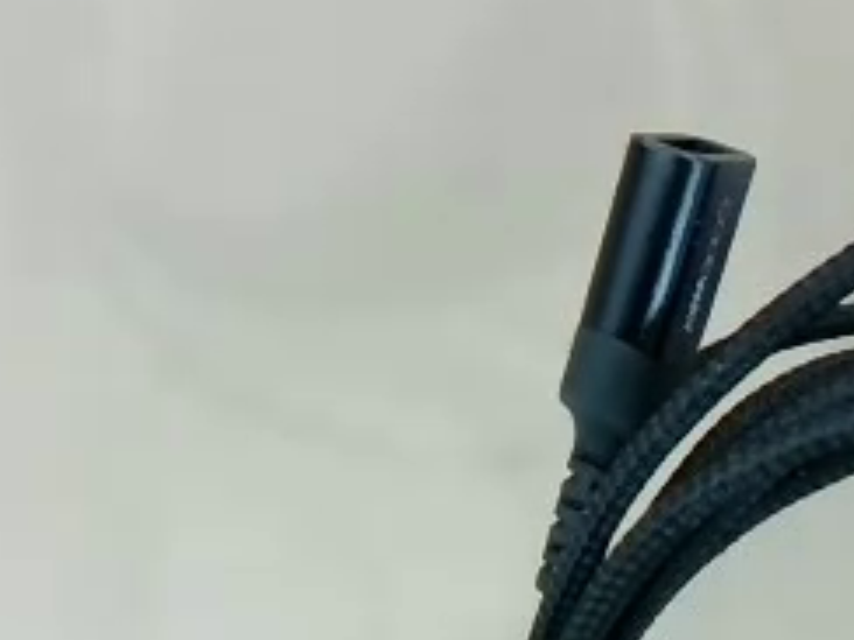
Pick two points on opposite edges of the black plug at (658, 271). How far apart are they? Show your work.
Actual size ≈ 3.4 cm
Opposite edges: (604, 463), (696, 140)
Size in pixels = sqrt((696 - 604)^2 + (463 - 140)^2) = 336 px
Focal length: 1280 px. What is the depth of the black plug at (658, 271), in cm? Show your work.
Depth = focal length * actual size / size in pixels = 1280 * 3.4 / 336 = 13.0 cm
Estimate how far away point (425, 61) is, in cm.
24.3
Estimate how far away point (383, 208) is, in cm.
25.4
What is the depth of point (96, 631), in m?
0.29
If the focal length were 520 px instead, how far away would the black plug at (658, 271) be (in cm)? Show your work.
Depth = focal length * actual size / size in pixels = 520 * 3.4 / 336 = 5.3 cm
